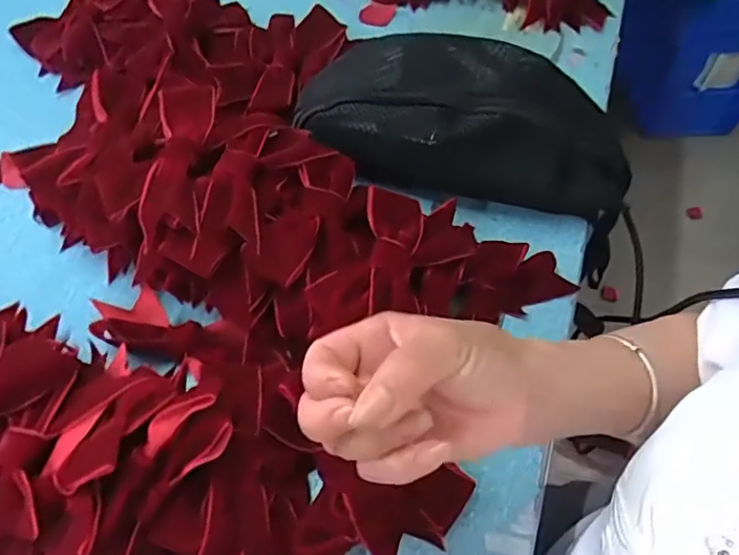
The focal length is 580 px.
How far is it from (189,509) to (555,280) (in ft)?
0.960

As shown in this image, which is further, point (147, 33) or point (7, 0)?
point (7, 0)

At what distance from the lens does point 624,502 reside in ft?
0.852

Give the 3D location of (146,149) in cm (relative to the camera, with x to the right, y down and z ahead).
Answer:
(-16.4, -9.4, 43.8)

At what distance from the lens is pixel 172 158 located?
0.412m

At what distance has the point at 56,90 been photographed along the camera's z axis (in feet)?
1.858

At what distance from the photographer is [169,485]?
1.047 feet

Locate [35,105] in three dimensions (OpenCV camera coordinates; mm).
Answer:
(-311, -160, 558)

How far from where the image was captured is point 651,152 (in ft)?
4.633

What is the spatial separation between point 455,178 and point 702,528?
305 mm

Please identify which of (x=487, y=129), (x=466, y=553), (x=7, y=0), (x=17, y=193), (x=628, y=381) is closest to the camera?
(x=628, y=381)

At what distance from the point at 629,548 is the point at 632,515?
0.044ft

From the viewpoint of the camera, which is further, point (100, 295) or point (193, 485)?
point (100, 295)

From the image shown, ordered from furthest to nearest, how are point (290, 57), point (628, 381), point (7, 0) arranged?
point (7, 0) > point (290, 57) > point (628, 381)

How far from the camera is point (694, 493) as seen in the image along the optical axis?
22.7cm

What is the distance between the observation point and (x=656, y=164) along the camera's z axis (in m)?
1.372

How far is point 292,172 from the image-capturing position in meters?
0.417

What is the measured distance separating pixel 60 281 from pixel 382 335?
29.7 cm

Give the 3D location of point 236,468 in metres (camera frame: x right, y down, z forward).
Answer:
(-0.075, 0.108, 0.334)

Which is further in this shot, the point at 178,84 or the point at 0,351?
the point at 178,84

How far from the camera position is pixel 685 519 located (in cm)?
22.5

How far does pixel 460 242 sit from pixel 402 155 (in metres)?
0.089
